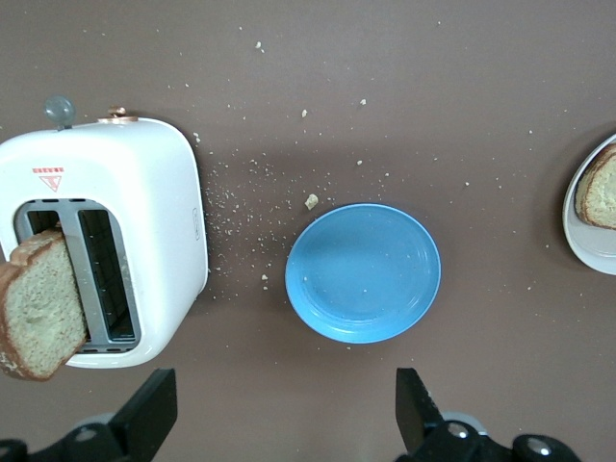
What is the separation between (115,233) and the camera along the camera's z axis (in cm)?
30.8

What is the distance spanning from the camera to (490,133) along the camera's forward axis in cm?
43.6

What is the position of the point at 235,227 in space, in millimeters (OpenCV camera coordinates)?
(-96, -9, 474)

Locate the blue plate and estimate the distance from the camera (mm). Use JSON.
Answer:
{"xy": [365, 272], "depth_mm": 491}

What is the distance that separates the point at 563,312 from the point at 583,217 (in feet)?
0.49

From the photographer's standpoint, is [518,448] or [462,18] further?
[462,18]

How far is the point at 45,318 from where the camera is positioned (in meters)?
0.30

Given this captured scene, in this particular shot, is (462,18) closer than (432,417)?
No

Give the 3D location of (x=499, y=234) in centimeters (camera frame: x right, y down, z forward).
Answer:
(24.3, -0.1, 48.0)

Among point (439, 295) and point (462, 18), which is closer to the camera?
point (462, 18)

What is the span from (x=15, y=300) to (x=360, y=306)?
37.4 cm

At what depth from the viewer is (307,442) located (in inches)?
23.80

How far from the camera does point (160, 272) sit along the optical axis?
1.092 feet

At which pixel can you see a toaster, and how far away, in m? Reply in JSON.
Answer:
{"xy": [136, 221], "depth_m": 0.306}

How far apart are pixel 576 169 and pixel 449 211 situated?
0.16 m

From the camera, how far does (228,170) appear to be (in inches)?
17.66

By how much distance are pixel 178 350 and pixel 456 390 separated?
0.42 m

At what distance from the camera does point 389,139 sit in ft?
1.44

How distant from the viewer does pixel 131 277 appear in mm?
320
